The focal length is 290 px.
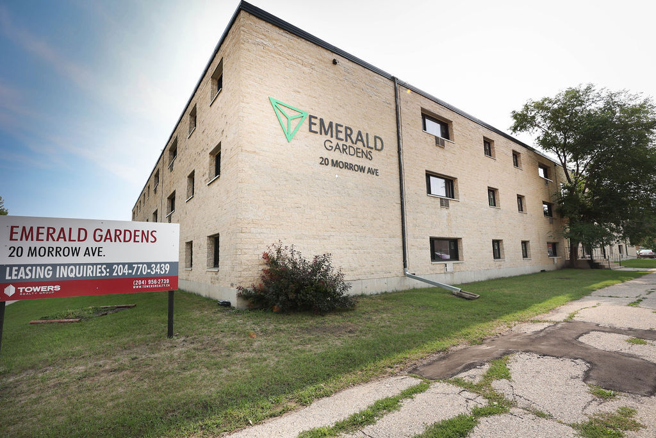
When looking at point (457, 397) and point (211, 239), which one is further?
point (211, 239)

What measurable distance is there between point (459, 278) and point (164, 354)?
523 inches

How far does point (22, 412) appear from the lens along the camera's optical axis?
3041 mm

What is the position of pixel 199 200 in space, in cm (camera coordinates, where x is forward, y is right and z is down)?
(1254, -549, -79)

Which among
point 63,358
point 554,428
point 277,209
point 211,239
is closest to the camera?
point 554,428

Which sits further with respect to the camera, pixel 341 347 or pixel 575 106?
pixel 575 106

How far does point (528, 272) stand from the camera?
1906cm

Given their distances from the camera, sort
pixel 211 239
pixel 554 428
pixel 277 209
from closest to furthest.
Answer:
pixel 554 428 → pixel 277 209 → pixel 211 239

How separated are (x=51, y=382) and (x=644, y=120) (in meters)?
30.4

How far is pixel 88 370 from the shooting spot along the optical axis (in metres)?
4.11

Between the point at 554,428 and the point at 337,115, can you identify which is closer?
the point at 554,428

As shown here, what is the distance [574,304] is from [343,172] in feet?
26.7

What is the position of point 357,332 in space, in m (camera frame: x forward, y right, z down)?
(5.89, 0.59, 2.28)

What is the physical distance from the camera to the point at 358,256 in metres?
10.8

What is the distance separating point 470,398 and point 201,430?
8.89ft

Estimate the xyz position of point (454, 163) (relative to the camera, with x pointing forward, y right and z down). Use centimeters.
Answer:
(1572, 678, -295)

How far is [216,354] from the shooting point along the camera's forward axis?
4699 millimetres

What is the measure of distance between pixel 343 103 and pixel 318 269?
6.84m

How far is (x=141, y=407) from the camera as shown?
3062 millimetres

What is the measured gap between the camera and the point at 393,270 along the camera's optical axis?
1180 centimetres

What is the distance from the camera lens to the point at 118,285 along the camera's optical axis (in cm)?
488

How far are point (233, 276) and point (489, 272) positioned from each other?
13.9m

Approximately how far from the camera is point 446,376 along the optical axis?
3.72 m
